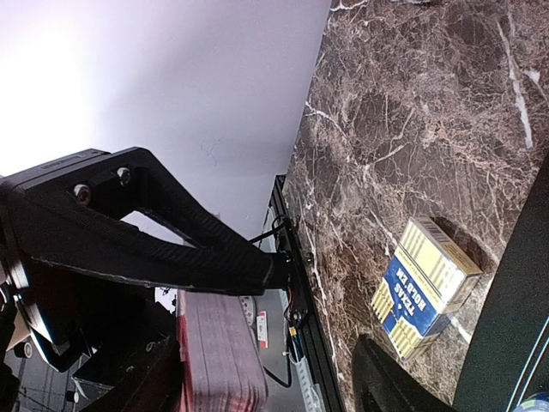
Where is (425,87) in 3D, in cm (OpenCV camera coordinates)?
(12.8, -9.6, 20.0)

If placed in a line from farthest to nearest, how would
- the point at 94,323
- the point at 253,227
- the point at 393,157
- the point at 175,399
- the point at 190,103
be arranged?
the point at 253,227 > the point at 190,103 > the point at 393,157 > the point at 94,323 > the point at 175,399

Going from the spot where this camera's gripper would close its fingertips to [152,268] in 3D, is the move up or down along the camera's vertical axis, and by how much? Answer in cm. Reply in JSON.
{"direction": "up", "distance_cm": 3.5}

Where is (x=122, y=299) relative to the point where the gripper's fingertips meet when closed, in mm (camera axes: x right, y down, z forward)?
(-76, -3, 43)

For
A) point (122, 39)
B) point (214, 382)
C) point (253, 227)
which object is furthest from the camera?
point (253, 227)

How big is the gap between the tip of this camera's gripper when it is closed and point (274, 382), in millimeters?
567

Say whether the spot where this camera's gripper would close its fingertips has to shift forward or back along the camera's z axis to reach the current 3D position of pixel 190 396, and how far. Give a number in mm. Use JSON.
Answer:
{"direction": "back", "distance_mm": 38}

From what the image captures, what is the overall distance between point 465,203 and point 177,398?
7.65 inches

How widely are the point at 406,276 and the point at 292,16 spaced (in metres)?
0.427

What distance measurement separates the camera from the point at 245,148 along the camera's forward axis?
0.568 metres

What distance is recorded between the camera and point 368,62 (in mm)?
282

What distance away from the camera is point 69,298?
0.096 metres

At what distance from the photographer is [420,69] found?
203mm

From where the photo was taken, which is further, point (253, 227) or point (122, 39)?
point (253, 227)

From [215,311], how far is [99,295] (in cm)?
7.8

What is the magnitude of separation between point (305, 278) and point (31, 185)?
41.1 cm

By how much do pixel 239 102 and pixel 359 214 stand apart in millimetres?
315

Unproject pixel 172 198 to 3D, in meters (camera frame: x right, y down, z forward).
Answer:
(-0.035, -0.003, 0.105)

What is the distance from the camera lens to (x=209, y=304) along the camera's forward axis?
0.076 meters

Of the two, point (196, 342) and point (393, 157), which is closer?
point (196, 342)

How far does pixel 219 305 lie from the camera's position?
76 millimetres

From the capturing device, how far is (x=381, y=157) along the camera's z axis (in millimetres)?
265

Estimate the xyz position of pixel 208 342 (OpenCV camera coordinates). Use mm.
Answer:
(-14, 32, 64)

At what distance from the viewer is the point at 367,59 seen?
28.2 centimetres

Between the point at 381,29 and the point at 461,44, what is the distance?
0.388ft

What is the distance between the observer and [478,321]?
0.463ft
